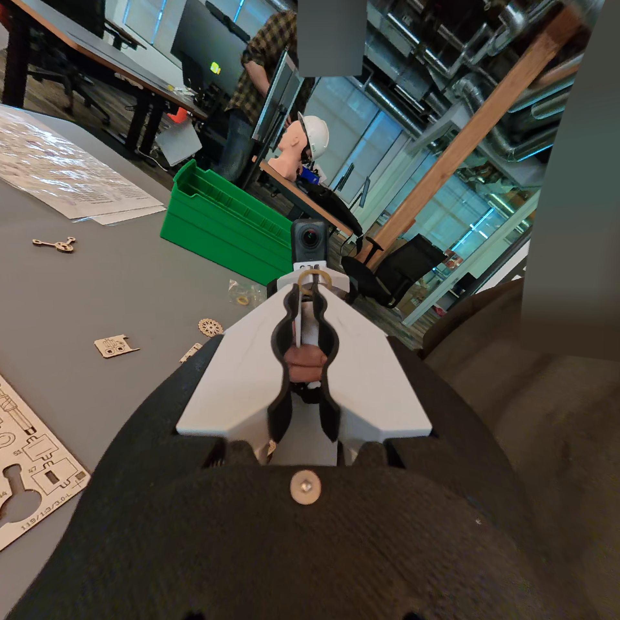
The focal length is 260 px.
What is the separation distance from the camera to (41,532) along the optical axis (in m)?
0.148

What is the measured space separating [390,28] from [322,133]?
3.447 meters

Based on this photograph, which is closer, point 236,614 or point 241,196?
point 236,614

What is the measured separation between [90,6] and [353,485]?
4.262m

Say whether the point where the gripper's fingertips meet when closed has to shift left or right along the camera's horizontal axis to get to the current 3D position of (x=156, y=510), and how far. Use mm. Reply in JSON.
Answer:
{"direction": "left", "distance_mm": 28}

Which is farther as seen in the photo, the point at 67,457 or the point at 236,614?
the point at 67,457

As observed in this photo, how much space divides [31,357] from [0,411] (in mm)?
48

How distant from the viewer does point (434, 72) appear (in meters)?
3.580

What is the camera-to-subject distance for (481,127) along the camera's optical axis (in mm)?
2271

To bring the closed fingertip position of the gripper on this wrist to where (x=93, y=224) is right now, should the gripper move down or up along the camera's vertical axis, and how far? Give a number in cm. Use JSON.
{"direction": "up", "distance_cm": 10.5}

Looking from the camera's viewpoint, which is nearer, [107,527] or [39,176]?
[107,527]

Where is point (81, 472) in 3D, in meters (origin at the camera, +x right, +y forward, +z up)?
(-0.152, 0.173, -0.108)

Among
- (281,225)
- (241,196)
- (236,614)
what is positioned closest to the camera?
(236,614)

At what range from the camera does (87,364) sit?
22.8 centimetres

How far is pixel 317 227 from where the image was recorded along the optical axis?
29.9 centimetres

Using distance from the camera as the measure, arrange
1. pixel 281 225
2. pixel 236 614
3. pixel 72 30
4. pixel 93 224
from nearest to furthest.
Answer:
pixel 236 614
pixel 93 224
pixel 281 225
pixel 72 30

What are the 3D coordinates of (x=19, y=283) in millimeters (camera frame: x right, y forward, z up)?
(-273, 244, 25)

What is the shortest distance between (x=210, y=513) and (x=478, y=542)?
46 mm

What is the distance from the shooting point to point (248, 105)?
193.7 centimetres

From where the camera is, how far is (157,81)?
7.875 ft

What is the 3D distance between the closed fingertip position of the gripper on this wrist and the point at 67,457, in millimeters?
200

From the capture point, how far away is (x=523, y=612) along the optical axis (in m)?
0.037

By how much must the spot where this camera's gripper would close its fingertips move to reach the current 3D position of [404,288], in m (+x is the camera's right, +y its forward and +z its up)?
(0.845, 2.175, 0.181)

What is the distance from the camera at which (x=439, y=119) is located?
13.990ft

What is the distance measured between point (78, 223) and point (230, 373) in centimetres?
42.0

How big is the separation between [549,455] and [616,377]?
74 mm

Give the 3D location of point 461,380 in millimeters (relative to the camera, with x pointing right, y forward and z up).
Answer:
(158, 272, -74)
